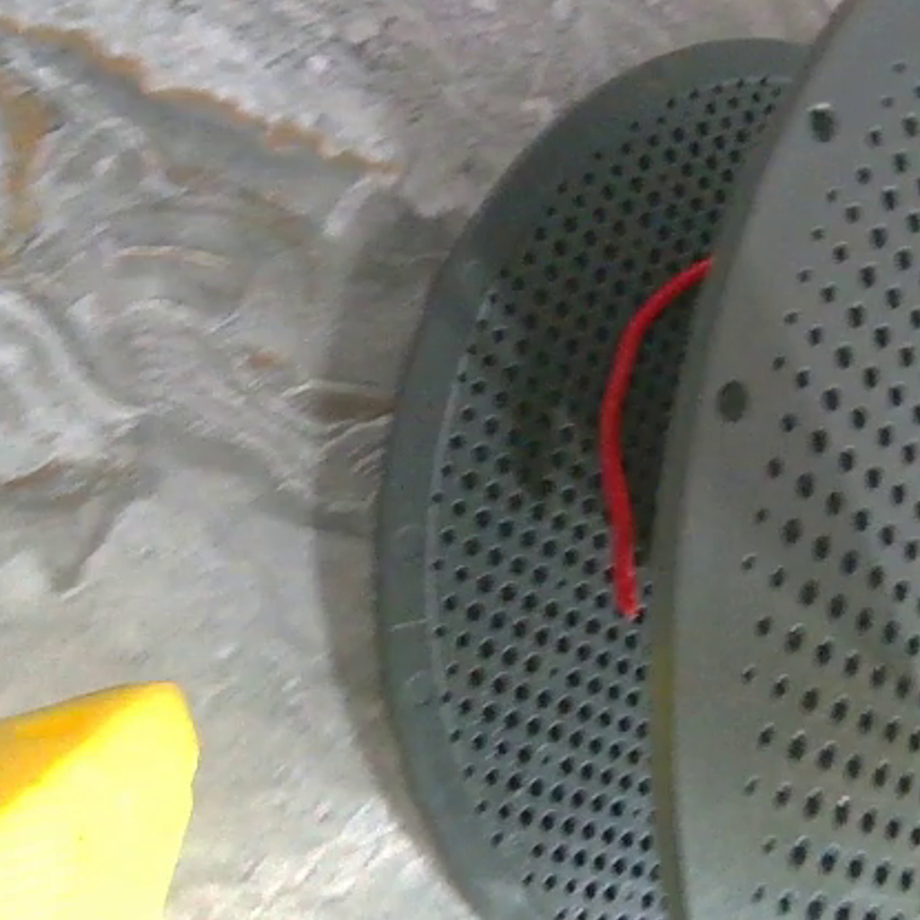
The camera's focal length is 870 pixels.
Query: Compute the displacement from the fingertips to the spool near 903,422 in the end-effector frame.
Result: Roughly 1.4 in to the right, 1.2 in up and 0.5 in forward.
